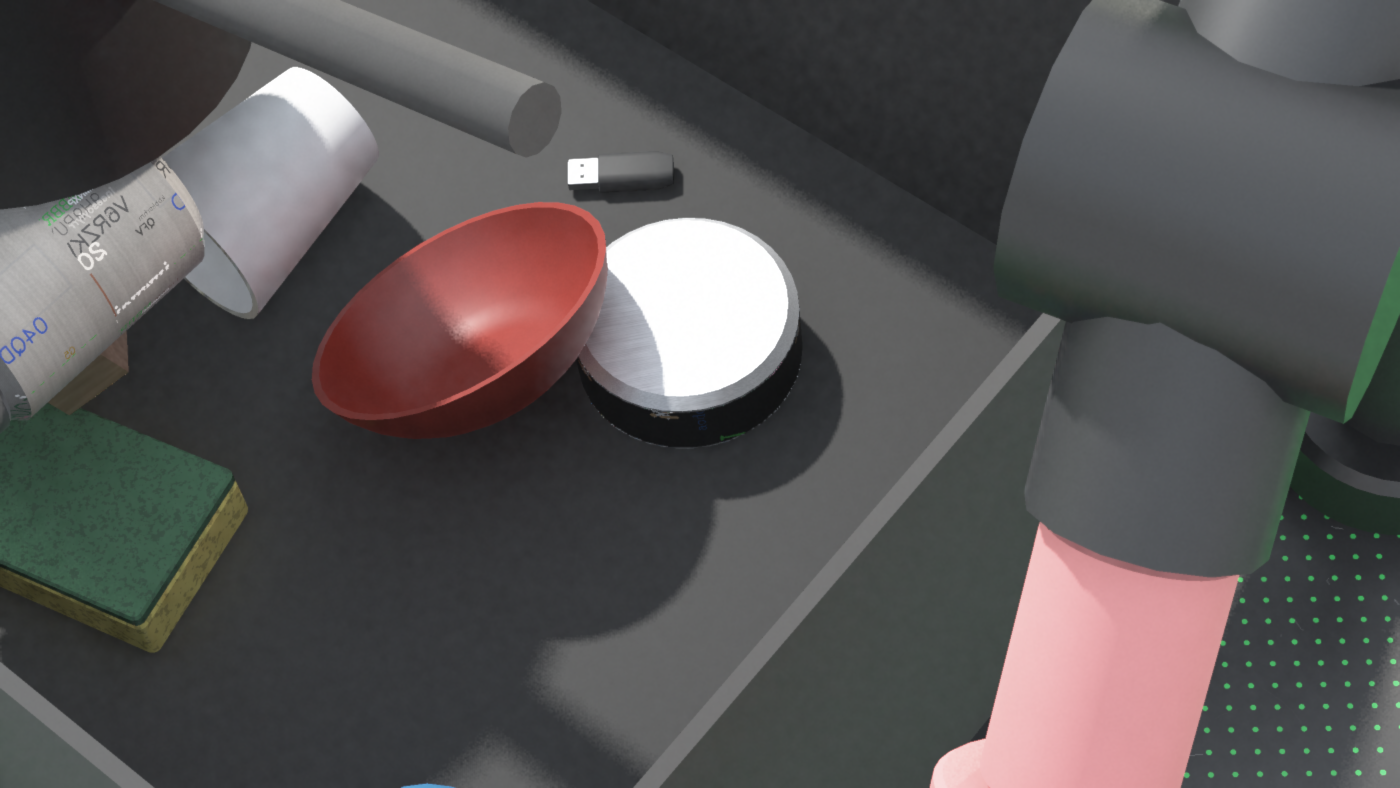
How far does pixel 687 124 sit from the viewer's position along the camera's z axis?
1050 millimetres

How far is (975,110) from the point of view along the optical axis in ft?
3.111

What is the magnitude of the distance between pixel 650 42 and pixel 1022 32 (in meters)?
0.225

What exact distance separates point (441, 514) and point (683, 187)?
6.64 inches

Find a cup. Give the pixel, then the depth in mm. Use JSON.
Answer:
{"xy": [270, 184], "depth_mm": 977}

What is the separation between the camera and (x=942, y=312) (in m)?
0.995

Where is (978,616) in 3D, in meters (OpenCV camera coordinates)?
(0.088, 0.070, 0.829)

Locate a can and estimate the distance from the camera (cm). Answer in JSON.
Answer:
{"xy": [692, 334], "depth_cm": 95.6}

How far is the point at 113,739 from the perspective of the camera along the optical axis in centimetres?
92.8

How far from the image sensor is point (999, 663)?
0.882 metres

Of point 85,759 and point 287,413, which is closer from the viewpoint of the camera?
point 85,759

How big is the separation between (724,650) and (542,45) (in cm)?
28.7

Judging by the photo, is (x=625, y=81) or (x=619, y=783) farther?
(x=625, y=81)

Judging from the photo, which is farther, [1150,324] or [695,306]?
[695,306]

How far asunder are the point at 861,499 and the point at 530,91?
0.280 metres

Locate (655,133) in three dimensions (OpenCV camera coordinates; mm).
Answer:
(-18, -104, 1049)

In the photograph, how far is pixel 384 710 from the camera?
92.6cm

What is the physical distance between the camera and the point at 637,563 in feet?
3.113

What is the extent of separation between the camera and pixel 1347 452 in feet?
2.998
